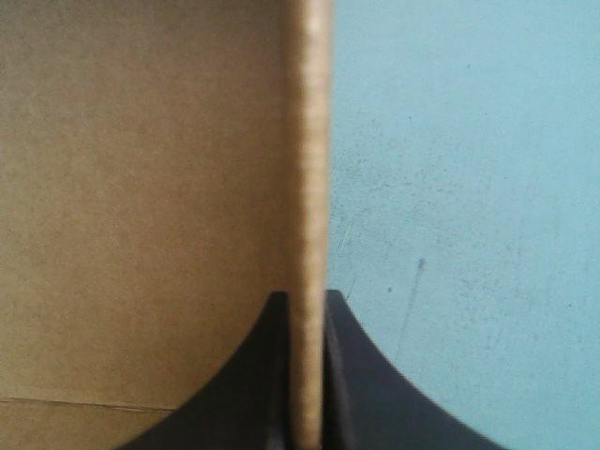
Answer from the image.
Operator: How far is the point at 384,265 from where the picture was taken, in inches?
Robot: 16.2 in
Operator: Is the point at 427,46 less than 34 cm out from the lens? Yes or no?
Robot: No
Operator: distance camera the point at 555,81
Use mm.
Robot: 470 mm
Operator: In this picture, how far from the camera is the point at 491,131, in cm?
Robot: 45.3 cm
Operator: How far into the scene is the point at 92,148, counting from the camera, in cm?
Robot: 15.5 cm
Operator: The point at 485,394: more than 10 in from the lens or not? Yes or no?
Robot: Yes
